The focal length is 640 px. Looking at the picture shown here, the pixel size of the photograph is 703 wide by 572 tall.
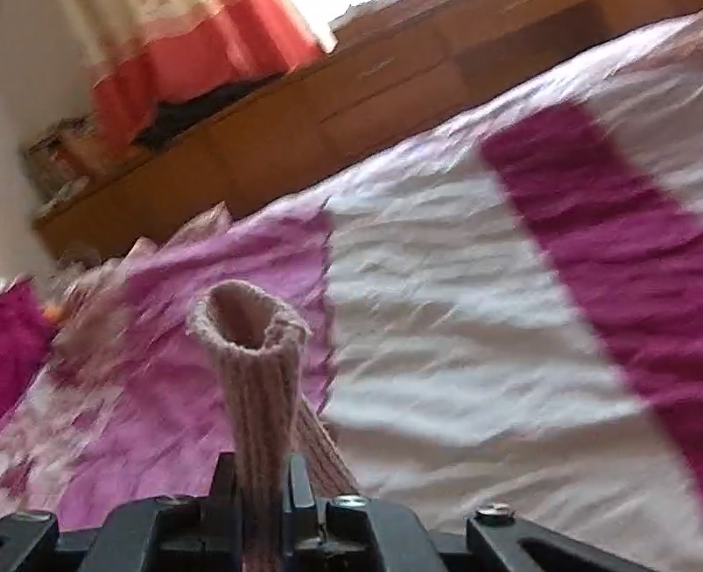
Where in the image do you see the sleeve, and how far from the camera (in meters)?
[249, 382], 0.107 meters

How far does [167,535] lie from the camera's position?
0.09m

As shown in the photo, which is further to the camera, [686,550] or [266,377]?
[686,550]

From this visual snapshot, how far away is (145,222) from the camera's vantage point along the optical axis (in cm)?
242.5

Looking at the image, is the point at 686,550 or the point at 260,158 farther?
the point at 260,158

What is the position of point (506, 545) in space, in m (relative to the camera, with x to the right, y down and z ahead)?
(0.021, 0.034, 0.081)

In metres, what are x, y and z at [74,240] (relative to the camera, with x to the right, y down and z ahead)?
(-1.106, -0.192, 2.467)

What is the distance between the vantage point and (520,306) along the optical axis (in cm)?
71.3

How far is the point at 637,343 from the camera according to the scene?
0.57 metres

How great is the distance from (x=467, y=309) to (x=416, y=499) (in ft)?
0.91

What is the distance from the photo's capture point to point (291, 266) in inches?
42.46

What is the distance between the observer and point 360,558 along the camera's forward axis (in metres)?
0.09

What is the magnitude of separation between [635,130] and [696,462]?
60.5 cm

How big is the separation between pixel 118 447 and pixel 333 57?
5.804 ft

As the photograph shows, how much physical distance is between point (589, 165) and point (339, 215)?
447 millimetres

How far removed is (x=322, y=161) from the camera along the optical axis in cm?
235.9

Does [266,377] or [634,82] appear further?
[634,82]

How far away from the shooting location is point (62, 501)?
0.81 meters
